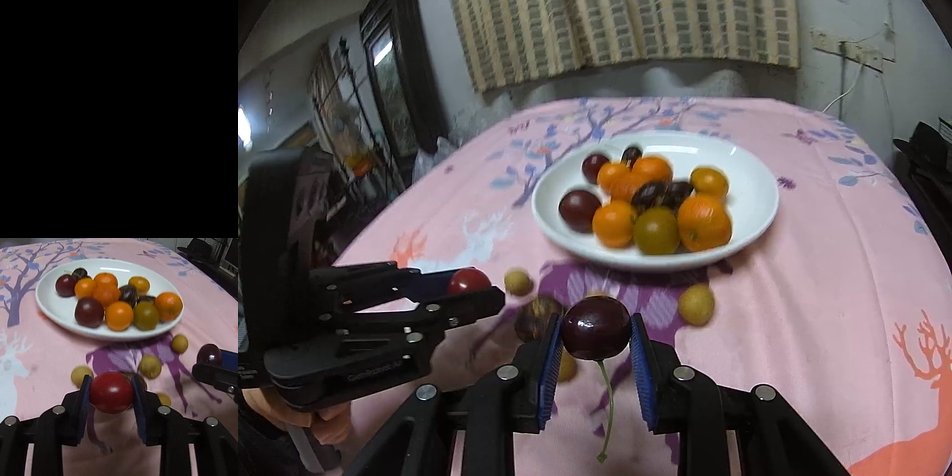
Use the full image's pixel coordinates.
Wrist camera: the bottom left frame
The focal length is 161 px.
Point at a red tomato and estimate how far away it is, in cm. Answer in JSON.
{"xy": [111, 392], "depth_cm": 9.8}
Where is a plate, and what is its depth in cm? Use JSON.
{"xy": [60, 310], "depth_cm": 24.2}
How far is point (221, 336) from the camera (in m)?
0.251
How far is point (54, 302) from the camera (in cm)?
25.3
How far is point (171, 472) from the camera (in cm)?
4.0
